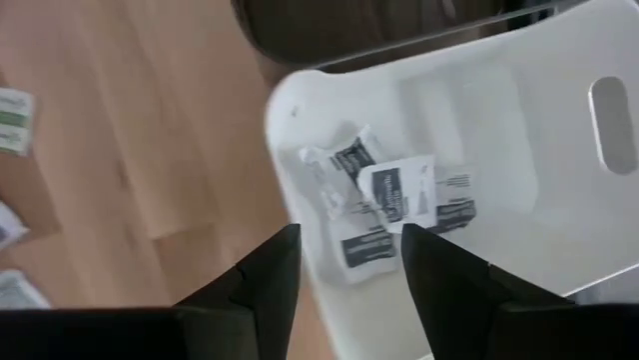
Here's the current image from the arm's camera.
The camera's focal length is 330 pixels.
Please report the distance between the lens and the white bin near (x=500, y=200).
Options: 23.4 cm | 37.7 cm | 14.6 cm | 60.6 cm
23.4 cm
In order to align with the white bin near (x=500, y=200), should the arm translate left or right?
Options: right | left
right
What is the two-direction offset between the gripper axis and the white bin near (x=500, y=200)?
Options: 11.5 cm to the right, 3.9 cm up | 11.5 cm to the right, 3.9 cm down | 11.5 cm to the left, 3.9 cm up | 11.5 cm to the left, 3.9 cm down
11.5 cm to the right, 3.9 cm down
